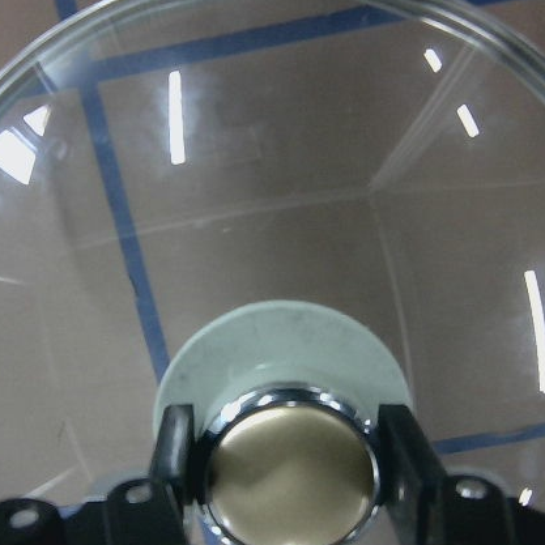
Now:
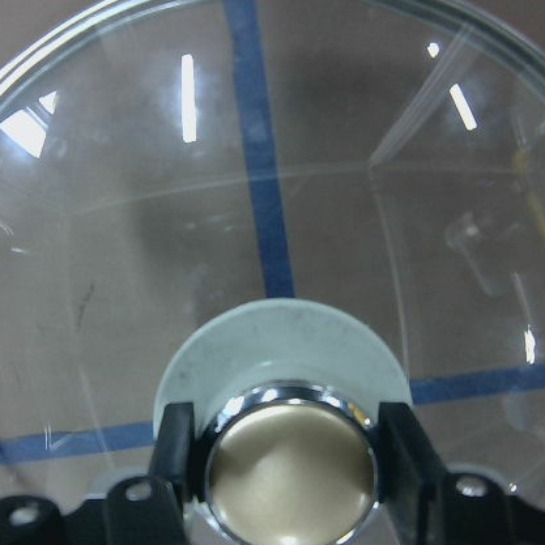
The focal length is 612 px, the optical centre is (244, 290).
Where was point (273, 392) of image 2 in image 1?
moved
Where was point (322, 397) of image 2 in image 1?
moved
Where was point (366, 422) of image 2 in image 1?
moved
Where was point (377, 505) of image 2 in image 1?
moved
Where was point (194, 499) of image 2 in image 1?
moved
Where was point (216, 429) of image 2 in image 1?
moved
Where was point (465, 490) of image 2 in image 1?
on the gripper
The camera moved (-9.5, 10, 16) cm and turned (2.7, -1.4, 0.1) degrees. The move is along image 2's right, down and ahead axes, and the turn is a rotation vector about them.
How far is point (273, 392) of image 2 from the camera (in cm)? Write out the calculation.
In image 1: it moved, so can't triangulate
Depth ≈ 14.6 cm
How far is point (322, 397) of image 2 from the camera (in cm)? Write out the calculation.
In image 1: it moved, so can't triangulate
Depth ≈ 14.4 cm
